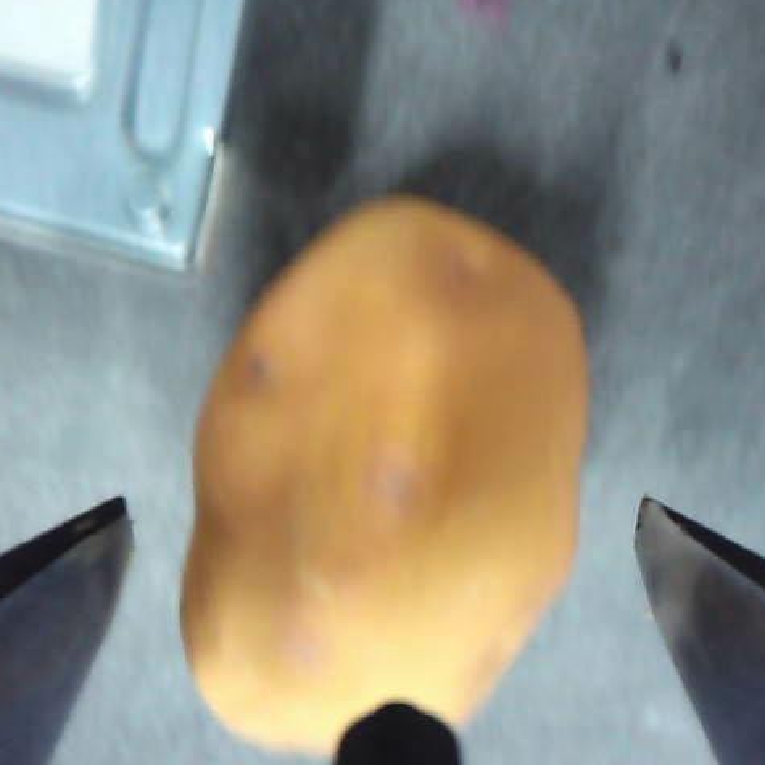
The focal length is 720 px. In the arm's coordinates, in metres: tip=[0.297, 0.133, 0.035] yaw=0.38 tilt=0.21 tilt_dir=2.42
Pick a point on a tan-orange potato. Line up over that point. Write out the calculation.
Tan-orange potato: pixel (390, 446)
Going straight down, the gripper lands at: (386, 516)
Error right in the picture ≈ 0.004 m
Error up in the picture ≈ 0.022 m
Picture right, in the arm's axes = (cos(yaw), sin(yaw)) = (cos(0.38), sin(0.38)) = (0.929, 0.371)
Picture up, in the arm's axes = (-sin(yaw), cos(yaw)) = (-0.371, 0.929)
Move = error right × picture right + error up × picture up = 0.004 × (0.929, 0.371) + 0.022 × (-0.371, 0.929) = (-0.004, 0.022) m
New position = tip + move = (0.297, 0.133) + (-0.004, 0.022) = (0.293, 0.155) m
Length of the move = √((-0.004)² + 0.022²) = 0.022 m
Lined up before moving (within 0.02 m)? 0.022 ≥ 0.02, so no
